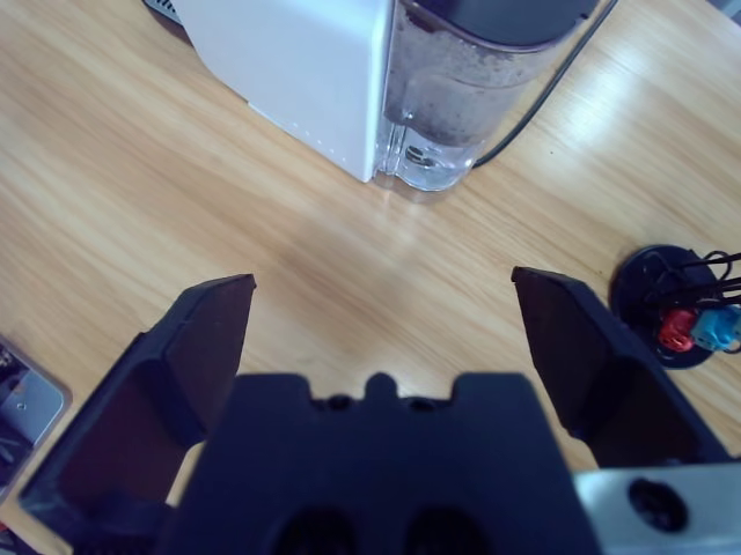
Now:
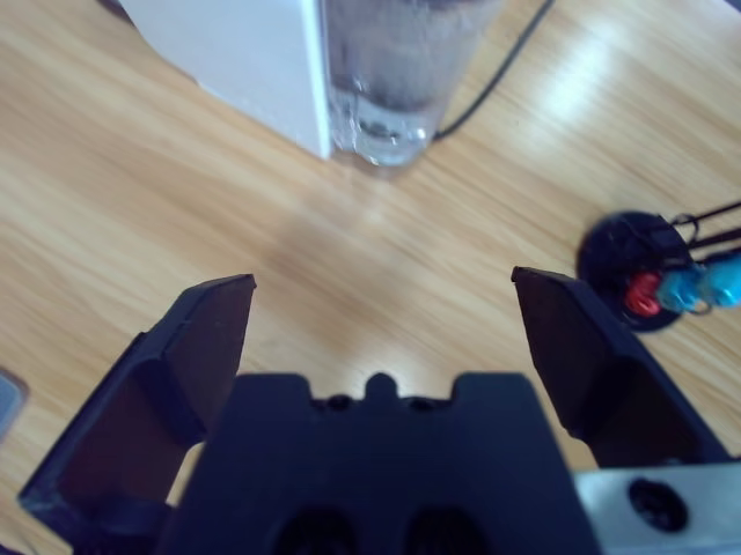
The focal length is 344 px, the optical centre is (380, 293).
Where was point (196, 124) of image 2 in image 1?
[245, 143]
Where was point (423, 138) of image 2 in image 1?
[464, 167]
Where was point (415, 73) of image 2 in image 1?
[470, 111]
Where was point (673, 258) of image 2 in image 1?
[708, 297]
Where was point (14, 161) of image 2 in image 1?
[68, 168]
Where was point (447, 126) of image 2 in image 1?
[486, 155]
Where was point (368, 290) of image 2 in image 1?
[401, 311]
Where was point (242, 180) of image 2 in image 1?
[285, 199]
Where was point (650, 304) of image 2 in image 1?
[684, 341]
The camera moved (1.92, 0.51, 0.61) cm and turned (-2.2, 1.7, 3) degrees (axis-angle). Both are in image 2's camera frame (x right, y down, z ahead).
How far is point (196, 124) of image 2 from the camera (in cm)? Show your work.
Match in image 1: (245, 143)
Lens distortion: small
Corrected for the turn = (245, 143) rotated by (2.2, -1.7, -3) degrees = (222, 133)
Shift in x = 222 − 196 = 26 px
Pixels from centre = 222 − 380 = -158 px
Depth = (focal length × move right − pixels from centre × move ahead) ÷ shift = (344 × 1.92 − (-158) × 0.61) ÷ 26 = (660.48 − (-96.38)) ÷ 26 = 756.86 ÷ 26 = 29.1 cm
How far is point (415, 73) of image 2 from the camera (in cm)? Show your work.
Match in image 1: (470, 111)
Lens distortion: small
Corrected for the turn = (470, 111) rotated by (2.2, -1.7, -3) degrees = (451, 91)
Shift in x = 451 − 415 = 36 px
Pixels from centre = 451 − 380 = 71 px
Depth = (focal length × move right − pixels from centre × move ahead) ÷ shift = (344 × 1.92 − 71 × 0.61) ÷ 36 = (660.48 − 43.31) ÷ 36 = 617.17 ÷ 36 = 17.1 cm
